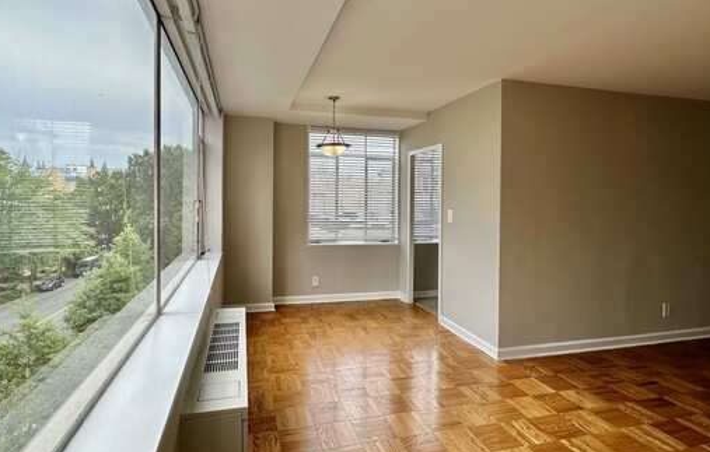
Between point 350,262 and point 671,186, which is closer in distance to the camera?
point 671,186

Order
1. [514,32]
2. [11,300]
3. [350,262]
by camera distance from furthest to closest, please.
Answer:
[350,262] > [514,32] > [11,300]

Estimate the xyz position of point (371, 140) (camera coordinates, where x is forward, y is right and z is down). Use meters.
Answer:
(5.24, 0.22, -1.24)

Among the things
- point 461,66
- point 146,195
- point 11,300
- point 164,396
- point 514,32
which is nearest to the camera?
point 11,300

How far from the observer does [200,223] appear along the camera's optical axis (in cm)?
387

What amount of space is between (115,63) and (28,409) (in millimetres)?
1062

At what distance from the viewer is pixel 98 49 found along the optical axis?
3.46ft

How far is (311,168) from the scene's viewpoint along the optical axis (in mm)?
4975

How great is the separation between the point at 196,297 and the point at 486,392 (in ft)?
7.17

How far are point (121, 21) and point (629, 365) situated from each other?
4320 millimetres

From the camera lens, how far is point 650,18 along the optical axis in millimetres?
2241

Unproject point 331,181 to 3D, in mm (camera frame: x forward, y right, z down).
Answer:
(5092, -350, -637)

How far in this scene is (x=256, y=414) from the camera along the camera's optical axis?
2.44 meters

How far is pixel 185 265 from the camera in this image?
3.12m

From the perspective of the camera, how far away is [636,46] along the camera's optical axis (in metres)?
2.64

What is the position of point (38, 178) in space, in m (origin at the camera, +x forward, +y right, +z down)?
(0.77, -0.71, -0.11)

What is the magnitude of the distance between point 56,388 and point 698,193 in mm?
5369

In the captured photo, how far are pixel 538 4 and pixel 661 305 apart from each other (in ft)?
11.3

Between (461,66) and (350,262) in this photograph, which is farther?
(350,262)

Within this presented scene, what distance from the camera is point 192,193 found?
341cm

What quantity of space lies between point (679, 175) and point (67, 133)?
16.6 feet

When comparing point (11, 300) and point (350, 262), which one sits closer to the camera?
point (11, 300)

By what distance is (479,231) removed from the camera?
3657 millimetres
